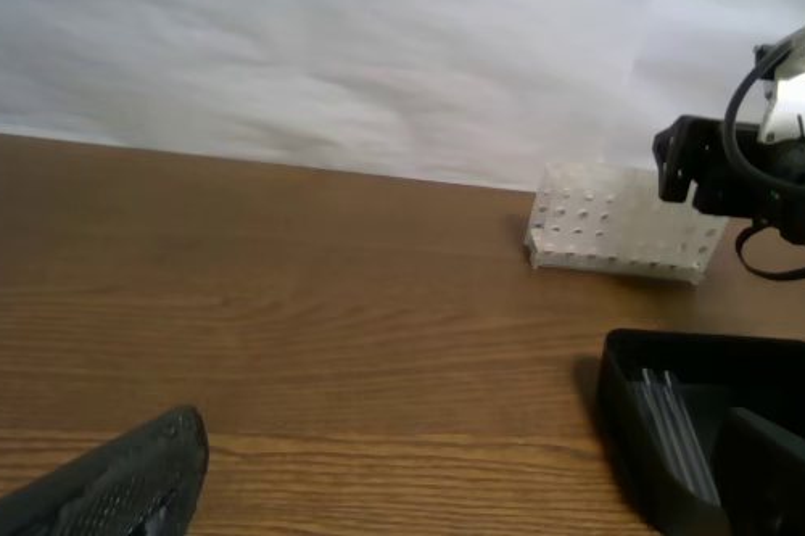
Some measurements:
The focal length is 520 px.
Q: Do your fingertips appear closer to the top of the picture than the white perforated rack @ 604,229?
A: No.
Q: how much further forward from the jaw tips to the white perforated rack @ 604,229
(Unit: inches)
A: Looks like 15.2 inches.
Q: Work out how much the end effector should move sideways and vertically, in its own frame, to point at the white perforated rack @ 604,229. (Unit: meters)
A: You'd move 0.116 meters to the right and 0.132 meters down.
